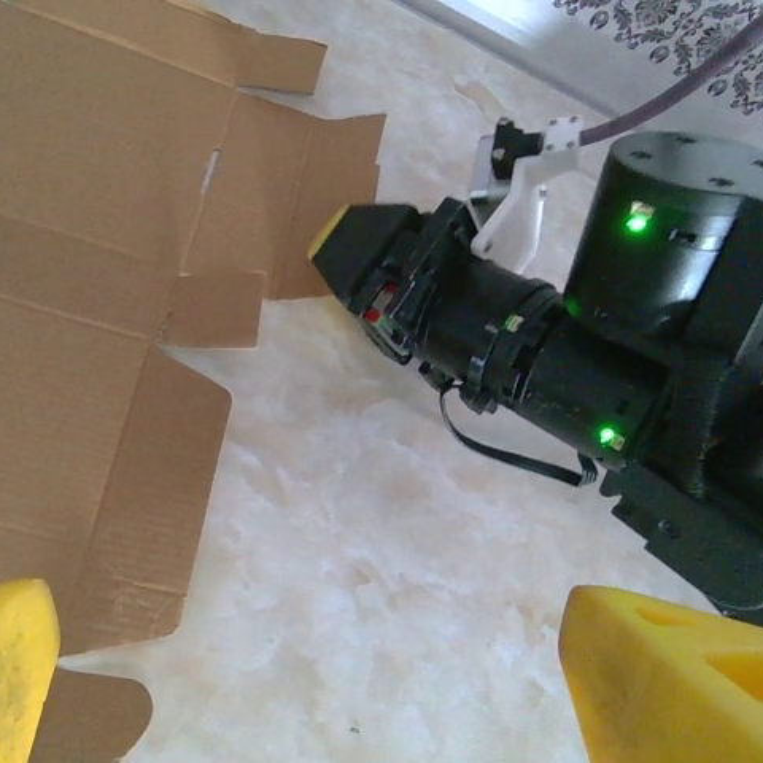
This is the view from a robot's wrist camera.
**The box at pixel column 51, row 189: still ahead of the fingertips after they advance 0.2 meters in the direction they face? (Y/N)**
Y.

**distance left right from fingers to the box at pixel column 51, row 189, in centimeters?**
Should be 14.2 centimeters to the left.

